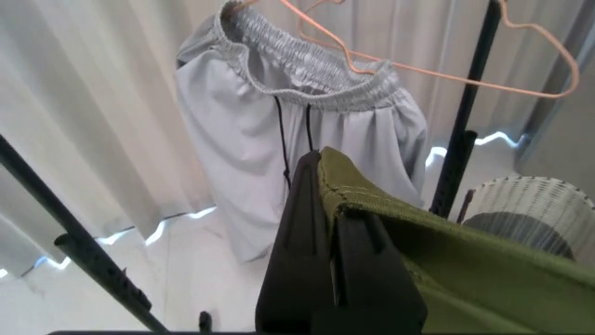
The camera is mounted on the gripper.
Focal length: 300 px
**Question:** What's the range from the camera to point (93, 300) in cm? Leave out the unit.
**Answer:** 117.8

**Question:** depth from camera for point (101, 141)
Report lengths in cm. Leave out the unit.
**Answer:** 109.1

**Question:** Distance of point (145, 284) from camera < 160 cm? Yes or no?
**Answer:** Yes.

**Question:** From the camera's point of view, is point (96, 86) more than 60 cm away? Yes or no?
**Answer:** Yes.

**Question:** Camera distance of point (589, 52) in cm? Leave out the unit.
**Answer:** 116.7

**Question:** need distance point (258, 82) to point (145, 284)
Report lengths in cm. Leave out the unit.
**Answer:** 115.4

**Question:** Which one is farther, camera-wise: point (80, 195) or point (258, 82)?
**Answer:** point (80, 195)

